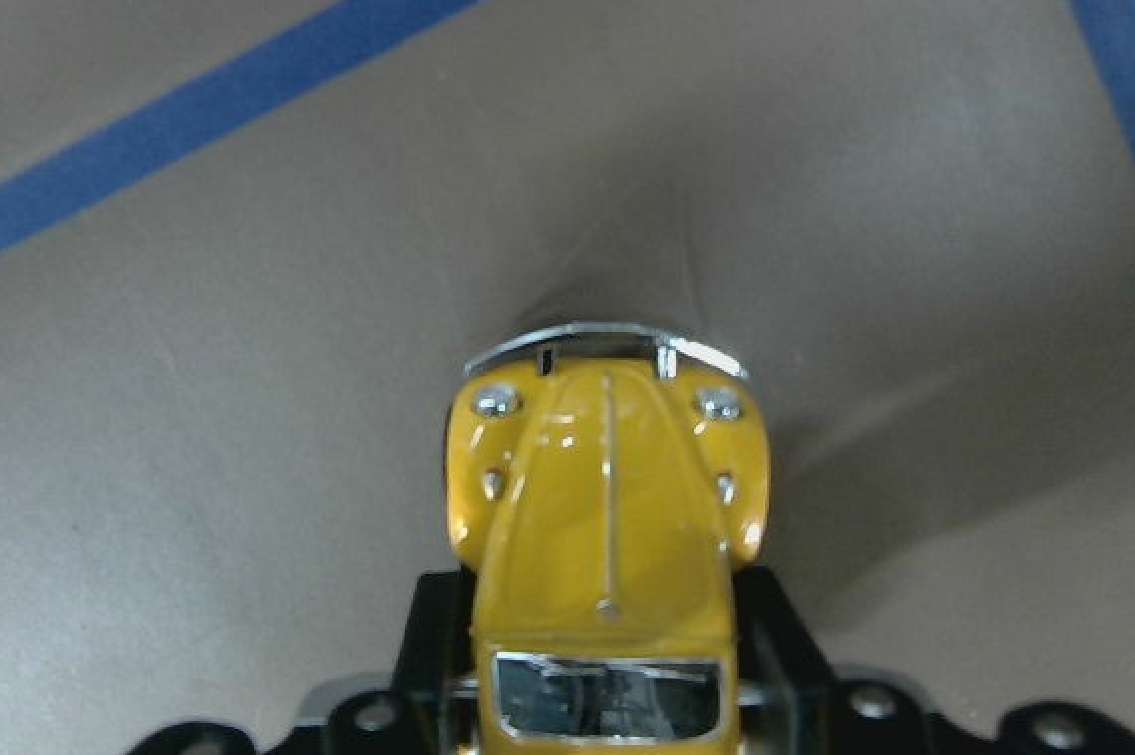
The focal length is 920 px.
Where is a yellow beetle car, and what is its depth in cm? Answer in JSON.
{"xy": [607, 444], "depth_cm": 13.8}
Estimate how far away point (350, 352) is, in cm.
16.8
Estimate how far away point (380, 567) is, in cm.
17.3
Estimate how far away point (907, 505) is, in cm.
16.5
